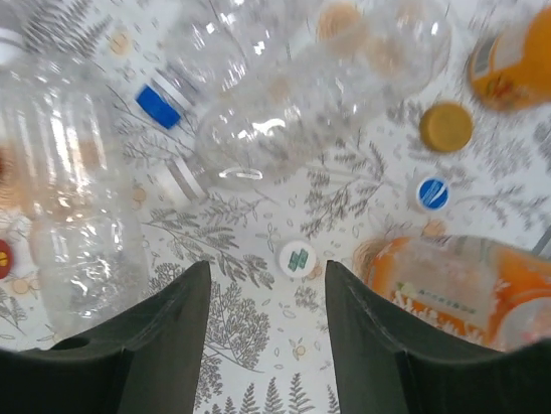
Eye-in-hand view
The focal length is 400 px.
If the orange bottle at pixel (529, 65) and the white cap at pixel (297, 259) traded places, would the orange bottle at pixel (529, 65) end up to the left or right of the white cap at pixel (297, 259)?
Left
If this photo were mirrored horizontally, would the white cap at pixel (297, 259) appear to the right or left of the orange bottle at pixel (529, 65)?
Right
